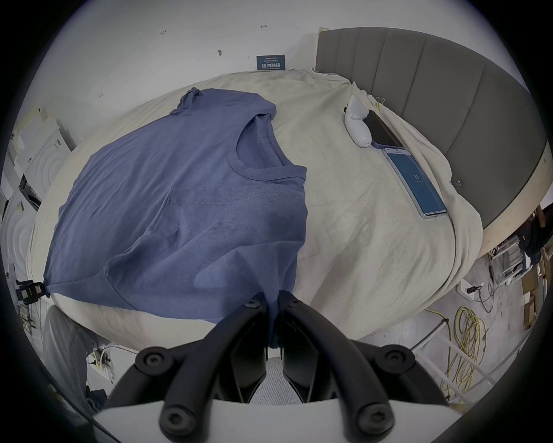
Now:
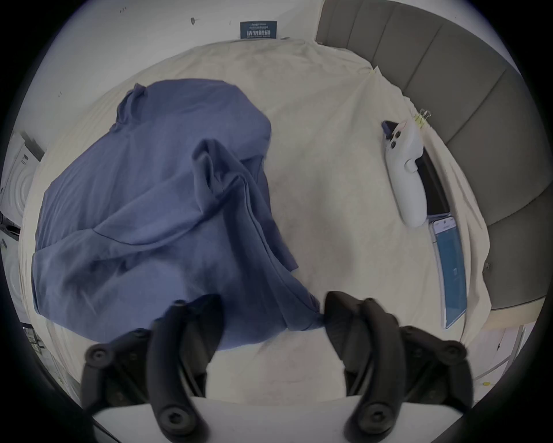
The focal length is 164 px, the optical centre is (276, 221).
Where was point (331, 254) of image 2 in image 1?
[304, 147]
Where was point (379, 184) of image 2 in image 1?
[337, 128]
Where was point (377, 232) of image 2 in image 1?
[334, 143]
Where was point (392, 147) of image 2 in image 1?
[346, 112]
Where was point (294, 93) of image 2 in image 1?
[290, 96]
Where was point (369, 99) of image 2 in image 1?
[339, 97]
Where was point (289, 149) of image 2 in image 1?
[284, 115]
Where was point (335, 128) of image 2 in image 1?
[312, 109]
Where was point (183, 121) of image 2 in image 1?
[226, 107]
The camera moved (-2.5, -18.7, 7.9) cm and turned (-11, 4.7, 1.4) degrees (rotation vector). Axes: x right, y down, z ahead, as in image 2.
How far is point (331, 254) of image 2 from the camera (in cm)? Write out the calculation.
In image 1: (304, 147)
Lens distortion: too large to triangulate
Depth ~ 13.3 cm
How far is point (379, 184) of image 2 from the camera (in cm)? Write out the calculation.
In image 1: (337, 128)
Lens distortion: too large to triangulate
Depth ~ 15.6 cm
